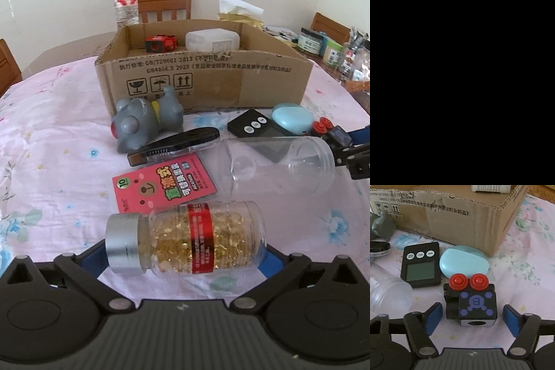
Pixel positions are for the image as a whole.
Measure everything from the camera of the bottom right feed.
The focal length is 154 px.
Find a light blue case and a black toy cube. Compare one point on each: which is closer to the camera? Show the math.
Light blue case: pixel (463, 263), depth ≈ 17.3 cm
Black toy cube: pixel (472, 305), depth ≈ 13.7 cm
Comparison: 13.7 < 17.3
Closer: black toy cube
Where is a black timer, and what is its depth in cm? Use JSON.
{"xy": [420, 265], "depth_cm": 18.5}
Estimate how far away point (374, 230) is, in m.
0.194
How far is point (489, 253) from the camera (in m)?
0.194
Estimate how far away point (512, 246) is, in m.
0.220
